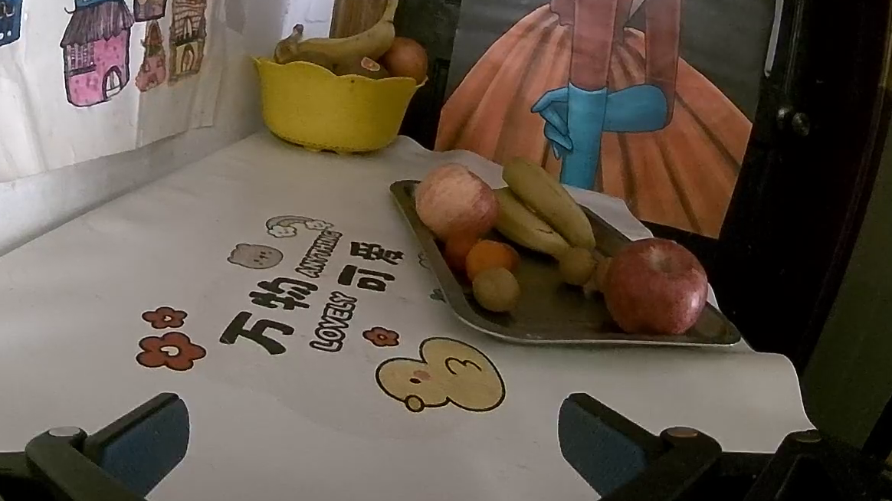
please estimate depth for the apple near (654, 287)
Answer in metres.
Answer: Approx. 0.300 metres.
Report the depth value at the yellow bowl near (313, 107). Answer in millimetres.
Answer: Approx. 632 millimetres.
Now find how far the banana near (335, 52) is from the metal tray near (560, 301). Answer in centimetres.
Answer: Approx. 43.1 centimetres.
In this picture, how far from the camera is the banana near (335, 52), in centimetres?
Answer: Approx. 66.1 centimetres.
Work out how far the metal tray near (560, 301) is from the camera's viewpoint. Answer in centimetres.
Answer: Approx. 38.2 centimetres.
